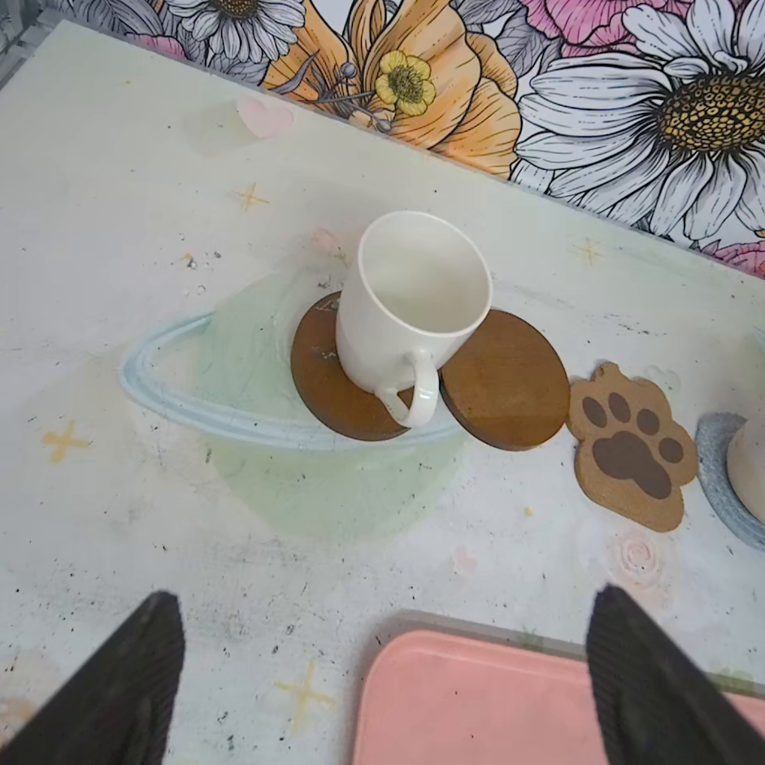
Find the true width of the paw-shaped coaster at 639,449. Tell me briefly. I'd estimate 11.4 cm.
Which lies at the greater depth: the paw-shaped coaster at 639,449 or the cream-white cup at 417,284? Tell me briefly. The paw-shaped coaster is farther.
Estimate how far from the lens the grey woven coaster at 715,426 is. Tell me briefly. The camera is 47.3 cm from the grey woven coaster at 715,426.
